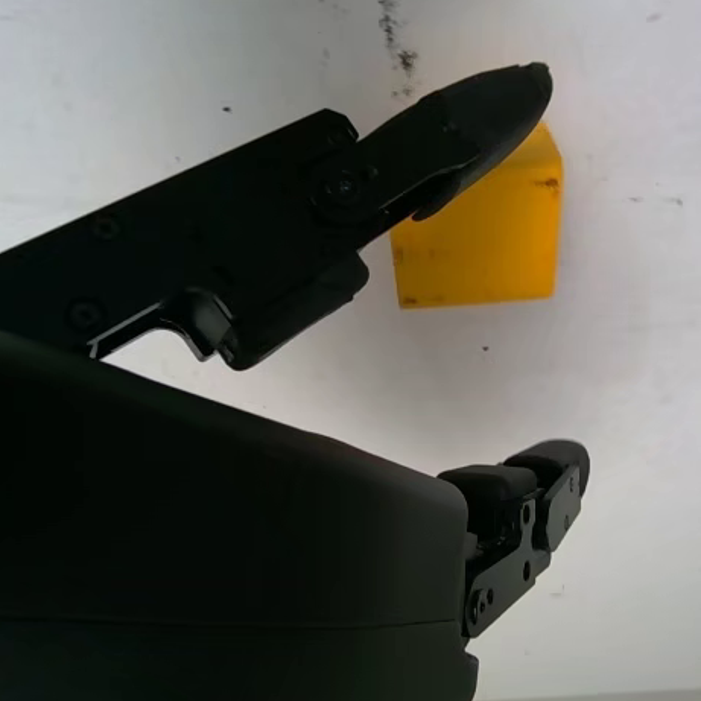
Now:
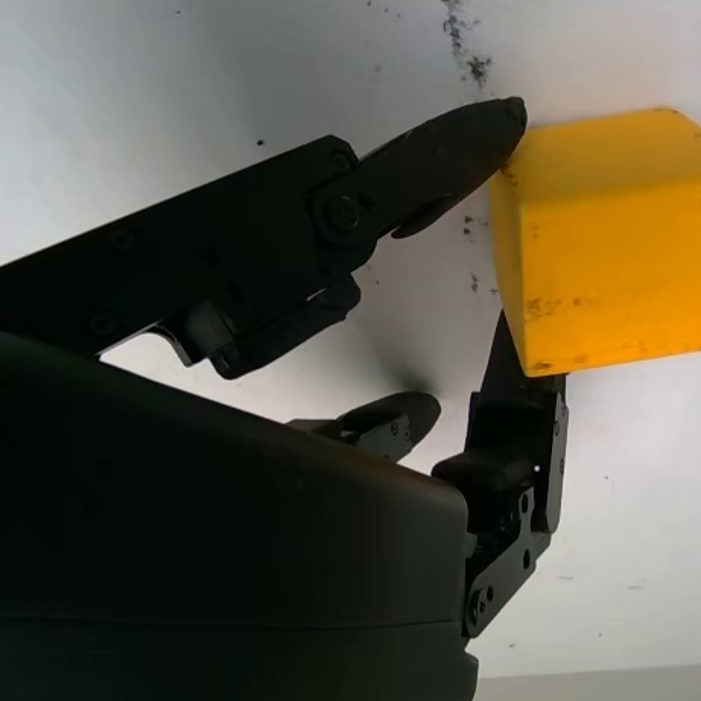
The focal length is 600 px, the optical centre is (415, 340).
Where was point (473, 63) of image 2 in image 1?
[403, 55]
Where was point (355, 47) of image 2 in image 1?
[309, 35]
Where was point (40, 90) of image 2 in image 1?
[45, 48]
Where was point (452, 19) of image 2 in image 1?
[386, 17]
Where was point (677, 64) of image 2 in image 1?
[563, 71]
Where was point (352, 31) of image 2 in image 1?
[307, 21]
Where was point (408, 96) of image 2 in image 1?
[350, 79]
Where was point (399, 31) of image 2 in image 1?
[344, 24]
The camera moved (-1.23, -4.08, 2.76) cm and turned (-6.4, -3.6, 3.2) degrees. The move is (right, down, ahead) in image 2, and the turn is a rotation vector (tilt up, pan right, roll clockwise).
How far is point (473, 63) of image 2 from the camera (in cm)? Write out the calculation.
Match in image 1: (403, 55)
Lens distortion: small
With the camera's turn undone = (403, 55) rotated by (6.4, 3.6, -3.2) degrees = (422, -32)
Shift in y = -32 - 63 = -95 px
Pixels from centre = -32 - 340 = -372 px
Depth = (focal length * move down - pixels from centre * move ahead) / shift = (600 * (-4.08) - (-372) * 2.76) / (-95) = (-2448 - (-1026.72)) / (-95) = -1421.28 / (-95) = 15.0 cm
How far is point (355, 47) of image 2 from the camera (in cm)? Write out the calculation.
Match in image 1: (309, 35)
Lens distortion: small
With the camera's turn undone = (309, 35) rotated by (6.4, 3.6, -3.2) degrees = (322, -45)
Shift in y = -45 - 47 = -92 px
Pixels from centre = -45 - 340 = -385 px
Depth = (focal length * move down - pixels from centre * move ahead) / shift = (600 * (-4.08) - (-385) * 2.76) / (-92) = (-2448 - (-1062.6)) / (-92) = -1385.4 / (-92) = 15.1 cm
